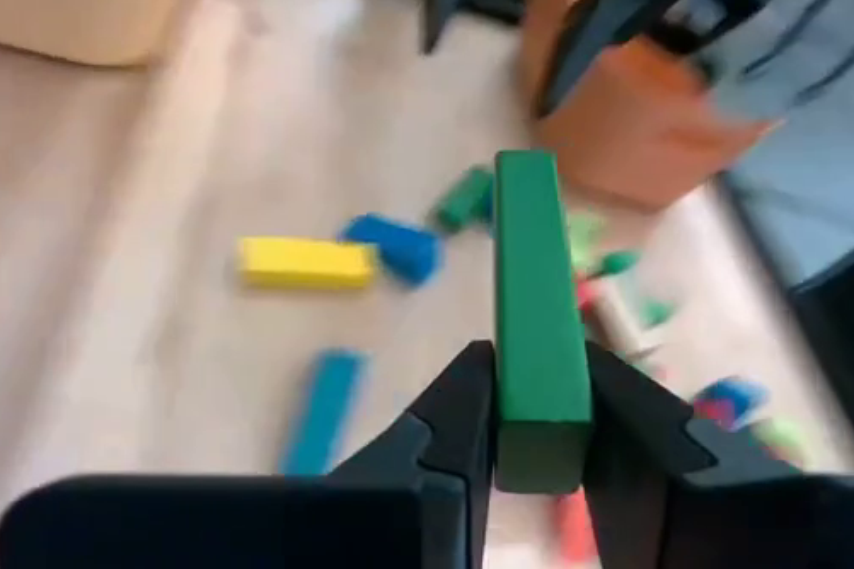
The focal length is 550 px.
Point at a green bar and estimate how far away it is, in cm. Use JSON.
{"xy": [546, 401], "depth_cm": 8.4}
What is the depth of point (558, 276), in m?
0.10
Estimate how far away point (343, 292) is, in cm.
34.3
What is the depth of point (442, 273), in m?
0.38
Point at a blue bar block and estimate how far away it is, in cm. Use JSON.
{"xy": [329, 396], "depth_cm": 28.6}
